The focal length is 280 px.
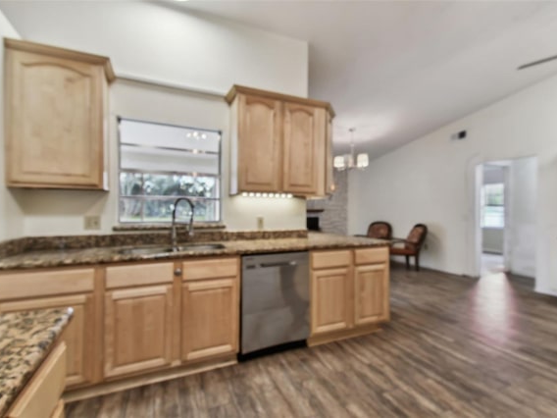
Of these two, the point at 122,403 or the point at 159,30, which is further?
the point at 159,30

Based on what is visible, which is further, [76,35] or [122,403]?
[76,35]

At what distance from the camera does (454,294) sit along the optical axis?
13.4ft

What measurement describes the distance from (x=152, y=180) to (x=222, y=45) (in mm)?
1536

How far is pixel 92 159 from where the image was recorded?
2.08 m

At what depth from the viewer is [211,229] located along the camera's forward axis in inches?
107

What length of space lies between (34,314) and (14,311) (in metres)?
1.06

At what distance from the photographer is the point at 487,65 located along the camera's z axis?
373cm

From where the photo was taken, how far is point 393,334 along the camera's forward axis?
279cm

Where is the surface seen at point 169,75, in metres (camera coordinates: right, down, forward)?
(-1.03, -1.26, 2.61)

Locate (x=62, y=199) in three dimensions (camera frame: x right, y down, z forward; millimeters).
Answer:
(-1746, -75, 2259)

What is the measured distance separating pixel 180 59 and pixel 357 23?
1795 mm

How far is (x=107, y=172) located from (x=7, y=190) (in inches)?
24.0

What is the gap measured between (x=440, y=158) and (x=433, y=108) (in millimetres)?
1263

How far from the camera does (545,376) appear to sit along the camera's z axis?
206 cm

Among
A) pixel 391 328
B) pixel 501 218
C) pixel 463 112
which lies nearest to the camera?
pixel 391 328

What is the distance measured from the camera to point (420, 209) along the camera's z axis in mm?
6098

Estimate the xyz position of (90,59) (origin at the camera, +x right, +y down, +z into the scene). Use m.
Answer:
(-1.38, -1.10, 2.06)

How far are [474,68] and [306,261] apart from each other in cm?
368

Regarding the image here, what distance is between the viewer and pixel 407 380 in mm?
2027

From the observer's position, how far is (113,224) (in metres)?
2.40

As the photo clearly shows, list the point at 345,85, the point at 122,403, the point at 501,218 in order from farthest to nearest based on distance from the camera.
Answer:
the point at 501,218 > the point at 345,85 > the point at 122,403

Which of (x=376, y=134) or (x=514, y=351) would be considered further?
(x=376, y=134)
